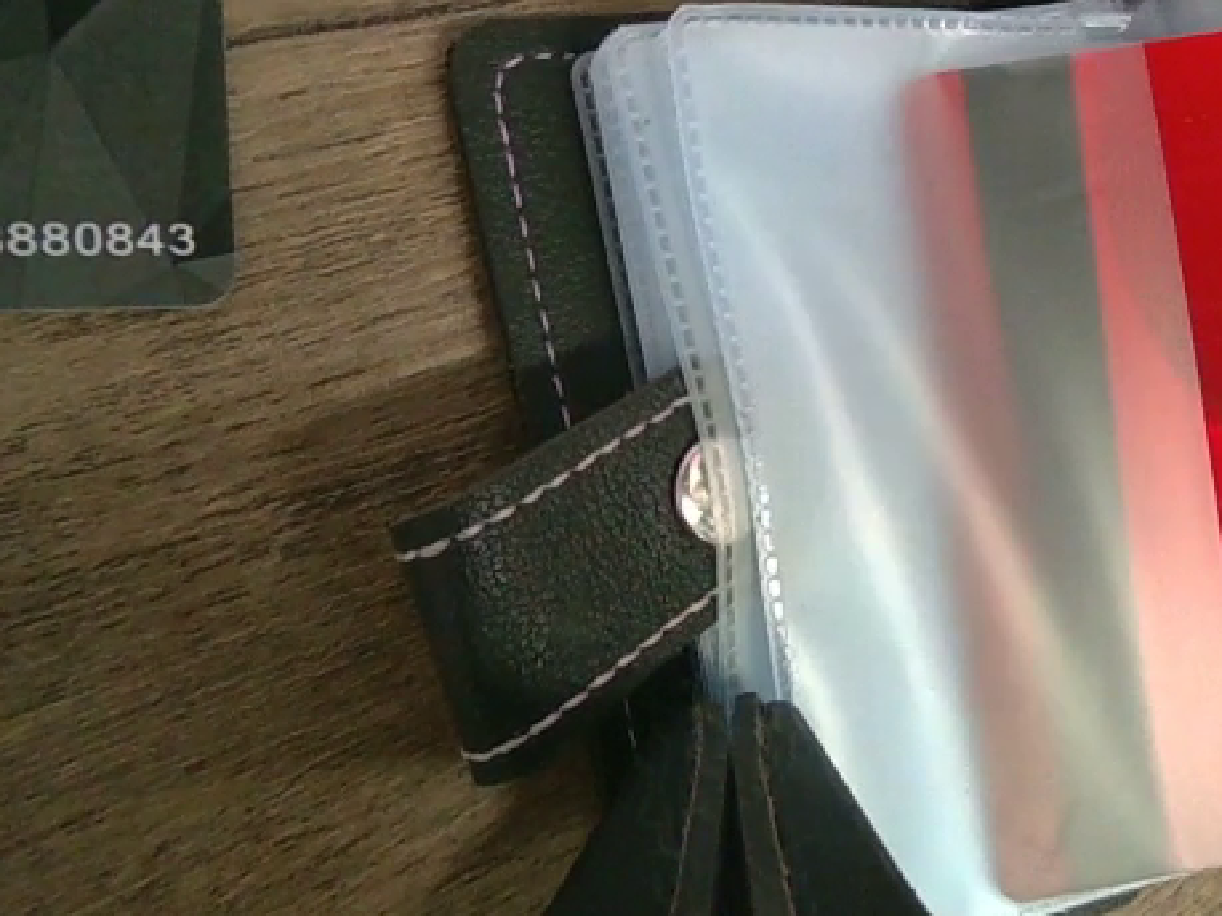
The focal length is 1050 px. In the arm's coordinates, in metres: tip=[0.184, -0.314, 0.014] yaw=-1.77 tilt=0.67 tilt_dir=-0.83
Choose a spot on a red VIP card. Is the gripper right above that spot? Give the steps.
Red VIP card: at (1202, 243)
Where the gripper would land: (699, 749)
Offset right in the image ≈ 0.047 m
Offset up in the image ≈ 0.049 m
Image right, in the arm's axes = (cos(yaw), sin(yaw)) = (cos(-1.77), sin(-1.77)) = (-0.198, -0.980)
Image up, in the arm's axes = (-sin(yaw), cos(yaw)) = (0.980, -0.198)
Move = offset right × image right + offset up × image up = 0.047 × (-0.198, -0.980) + 0.049 × (0.980, -0.198) = (0.039, -0.056) m
Target = tip + move = (0.184, -0.314) + (0.039, -0.056) = (0.223, -0.370) m
Length of the move = √(0.039² + (-0.056)²) = 0.068 m
Lined up (within 0.02 m)? 0.068 ≥ 0.02, so no
